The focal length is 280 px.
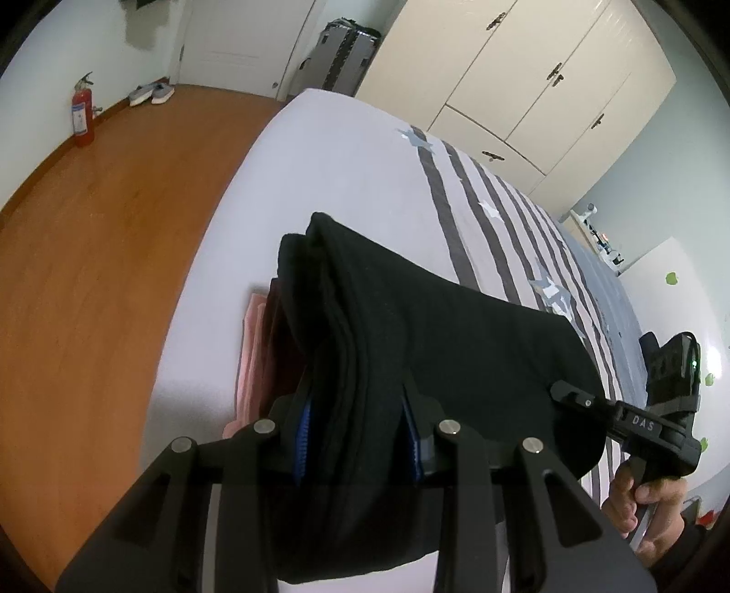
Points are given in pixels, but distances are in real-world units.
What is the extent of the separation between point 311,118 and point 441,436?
21.74 inches

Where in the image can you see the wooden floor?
(91, 255)

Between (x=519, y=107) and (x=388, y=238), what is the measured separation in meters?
1.416

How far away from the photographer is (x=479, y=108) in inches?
43.04

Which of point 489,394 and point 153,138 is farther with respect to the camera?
point 153,138

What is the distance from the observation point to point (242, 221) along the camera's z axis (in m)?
0.262

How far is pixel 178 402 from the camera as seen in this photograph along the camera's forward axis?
0.156 metres

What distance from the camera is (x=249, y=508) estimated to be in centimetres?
4.4

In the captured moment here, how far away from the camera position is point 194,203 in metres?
0.856

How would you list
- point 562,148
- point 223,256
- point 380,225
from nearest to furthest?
1. point 223,256
2. point 380,225
3. point 562,148

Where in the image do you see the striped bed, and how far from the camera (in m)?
(356, 182), 0.382 m

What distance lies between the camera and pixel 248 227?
10.30 inches

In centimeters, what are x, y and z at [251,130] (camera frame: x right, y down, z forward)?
(-57.2, -89.6, 122.2)

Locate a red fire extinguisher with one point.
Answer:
[82, 111]

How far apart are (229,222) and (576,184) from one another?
6.827 feet

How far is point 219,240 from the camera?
239 mm

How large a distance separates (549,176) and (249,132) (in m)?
1.789

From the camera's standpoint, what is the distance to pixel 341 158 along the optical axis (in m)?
0.406

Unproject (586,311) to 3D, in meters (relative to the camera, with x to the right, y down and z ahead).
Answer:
(0.607, 0.033, 0.574)

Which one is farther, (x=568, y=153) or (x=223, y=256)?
(x=568, y=153)
